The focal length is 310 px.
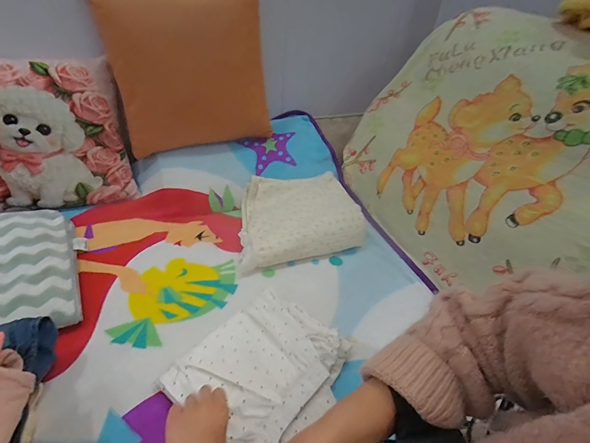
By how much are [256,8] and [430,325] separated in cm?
78.3

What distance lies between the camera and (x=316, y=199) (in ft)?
2.921

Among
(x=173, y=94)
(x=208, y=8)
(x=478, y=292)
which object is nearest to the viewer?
(x=478, y=292)

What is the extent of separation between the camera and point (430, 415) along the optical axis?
0.291 meters

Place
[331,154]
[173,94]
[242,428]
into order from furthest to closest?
1. [331,154]
2. [173,94]
3. [242,428]

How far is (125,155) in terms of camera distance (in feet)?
2.766

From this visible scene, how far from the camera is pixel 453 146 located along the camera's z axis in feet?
2.305

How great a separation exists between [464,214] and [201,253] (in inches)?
23.79

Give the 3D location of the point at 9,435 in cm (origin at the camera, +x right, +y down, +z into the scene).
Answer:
(-30.5, 22.8, 33.4)

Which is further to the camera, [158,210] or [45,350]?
[158,210]

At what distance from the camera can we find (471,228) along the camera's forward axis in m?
0.648

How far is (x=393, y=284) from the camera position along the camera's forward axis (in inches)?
29.80

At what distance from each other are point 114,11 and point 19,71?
24.4cm

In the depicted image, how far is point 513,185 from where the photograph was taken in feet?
1.997

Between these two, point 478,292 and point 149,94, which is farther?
point 149,94

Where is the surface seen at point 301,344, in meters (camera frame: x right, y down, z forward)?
(0.013, 0.223, 0.568)

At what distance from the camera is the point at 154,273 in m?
0.690

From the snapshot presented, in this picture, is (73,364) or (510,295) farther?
(73,364)

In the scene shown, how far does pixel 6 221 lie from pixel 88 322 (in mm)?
312

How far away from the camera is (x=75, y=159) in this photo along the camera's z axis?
0.757 m

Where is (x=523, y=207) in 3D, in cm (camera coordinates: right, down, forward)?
(41.7, -2.6, 57.1)

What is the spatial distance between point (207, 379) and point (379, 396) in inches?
12.14

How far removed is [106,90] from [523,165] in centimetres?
94.6
